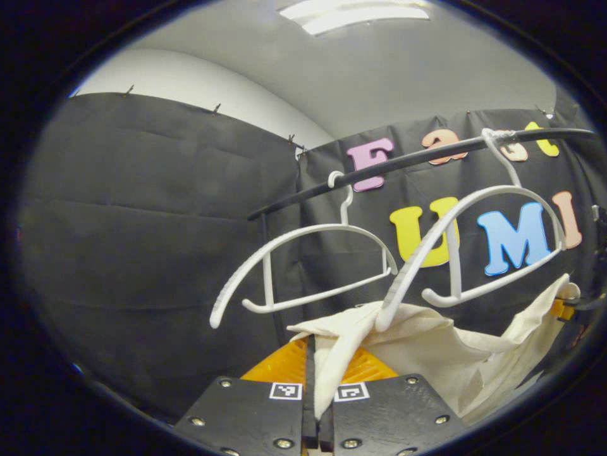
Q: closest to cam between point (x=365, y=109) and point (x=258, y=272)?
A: Point (x=258, y=272), by the look of it.
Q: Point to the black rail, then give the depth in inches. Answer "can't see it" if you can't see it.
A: (x=420, y=158), 8.6 inches
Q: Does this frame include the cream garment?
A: Yes
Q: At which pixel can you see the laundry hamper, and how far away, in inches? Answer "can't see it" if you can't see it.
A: can't see it
